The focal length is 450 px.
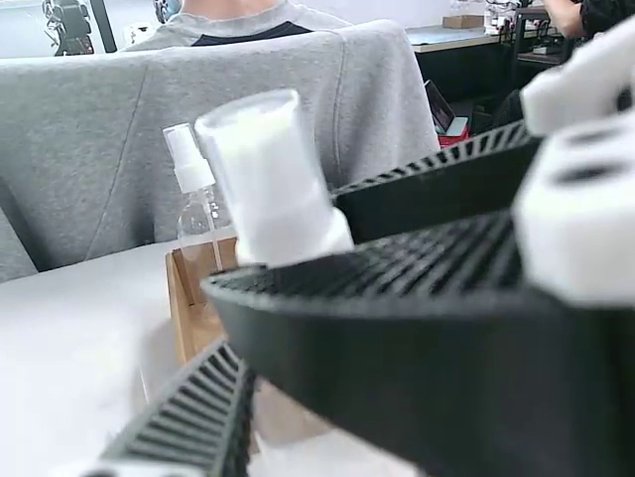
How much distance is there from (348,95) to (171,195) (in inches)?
8.84

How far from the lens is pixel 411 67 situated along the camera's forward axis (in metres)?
0.526

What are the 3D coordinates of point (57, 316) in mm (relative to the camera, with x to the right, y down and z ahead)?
(-238, 69, 407)

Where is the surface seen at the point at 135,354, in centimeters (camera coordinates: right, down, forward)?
(-14.5, 9.0, 35.3)

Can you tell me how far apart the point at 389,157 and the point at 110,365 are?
39.4 centimetres

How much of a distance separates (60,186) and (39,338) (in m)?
0.140

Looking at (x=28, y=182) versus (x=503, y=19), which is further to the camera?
(x=503, y=19)

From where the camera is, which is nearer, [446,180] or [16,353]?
[446,180]

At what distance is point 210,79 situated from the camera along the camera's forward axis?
0.431 metres

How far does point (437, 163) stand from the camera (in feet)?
0.309

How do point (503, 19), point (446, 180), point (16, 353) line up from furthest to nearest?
1. point (503, 19)
2. point (16, 353)
3. point (446, 180)

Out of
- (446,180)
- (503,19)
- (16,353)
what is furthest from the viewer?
(503,19)

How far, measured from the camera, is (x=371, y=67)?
501mm

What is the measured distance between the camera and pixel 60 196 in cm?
42.9

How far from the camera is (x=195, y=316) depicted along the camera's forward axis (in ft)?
1.188

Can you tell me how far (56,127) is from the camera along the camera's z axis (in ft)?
1.317

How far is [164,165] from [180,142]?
0.152 m

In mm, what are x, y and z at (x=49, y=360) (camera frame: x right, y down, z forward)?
(-217, 96, 359)

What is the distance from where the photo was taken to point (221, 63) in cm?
42.9

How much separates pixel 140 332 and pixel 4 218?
182mm

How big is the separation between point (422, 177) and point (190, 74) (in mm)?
386

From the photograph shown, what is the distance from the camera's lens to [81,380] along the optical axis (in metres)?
0.336

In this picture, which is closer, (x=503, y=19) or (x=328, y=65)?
(x=328, y=65)
